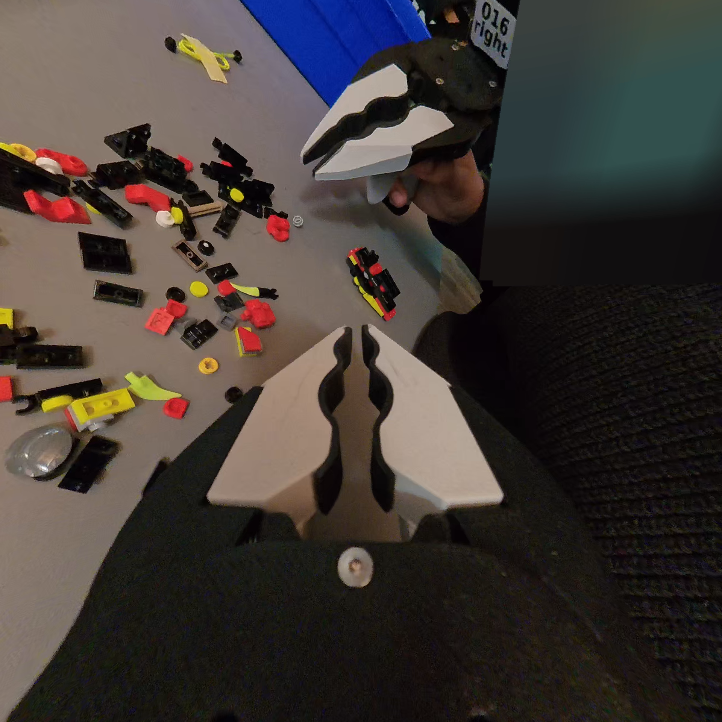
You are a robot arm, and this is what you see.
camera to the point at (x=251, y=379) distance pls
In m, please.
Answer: 0.159 m or so.
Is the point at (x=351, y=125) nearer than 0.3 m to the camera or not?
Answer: yes
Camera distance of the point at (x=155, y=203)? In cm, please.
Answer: Depth: 15.1 cm.
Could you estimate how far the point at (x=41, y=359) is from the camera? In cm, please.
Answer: About 10.4 cm from the camera.
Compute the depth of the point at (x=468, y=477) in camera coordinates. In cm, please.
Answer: Somewhere near 6.9 cm.
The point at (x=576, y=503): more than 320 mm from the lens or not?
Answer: no
